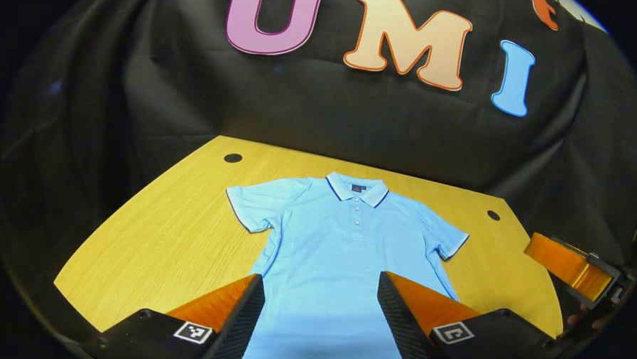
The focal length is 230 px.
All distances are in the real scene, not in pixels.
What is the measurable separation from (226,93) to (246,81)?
8.0 cm

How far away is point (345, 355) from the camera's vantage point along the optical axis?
0.704 feet

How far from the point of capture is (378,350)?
0.220 m

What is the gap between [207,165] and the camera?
577 millimetres

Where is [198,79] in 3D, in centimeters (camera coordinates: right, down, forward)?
(-39.0, -37.0, 59.7)

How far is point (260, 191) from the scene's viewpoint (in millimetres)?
507

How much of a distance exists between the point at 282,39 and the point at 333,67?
17.0cm

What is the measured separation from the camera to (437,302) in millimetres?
92

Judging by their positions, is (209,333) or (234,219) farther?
(234,219)

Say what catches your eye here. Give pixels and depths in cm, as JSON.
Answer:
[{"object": "wooden table", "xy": [169, 243], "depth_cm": 33.8}]

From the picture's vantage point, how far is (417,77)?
51.0 centimetres

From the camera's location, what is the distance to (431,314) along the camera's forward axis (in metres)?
0.081

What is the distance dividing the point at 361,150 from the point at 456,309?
0.613 metres

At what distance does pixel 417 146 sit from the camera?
0.623 metres

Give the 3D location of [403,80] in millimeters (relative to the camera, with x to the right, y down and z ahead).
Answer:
(225, -301, 525)

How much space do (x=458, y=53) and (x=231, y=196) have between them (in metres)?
0.717

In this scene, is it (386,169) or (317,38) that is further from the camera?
(386,169)

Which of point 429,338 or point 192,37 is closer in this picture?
point 429,338
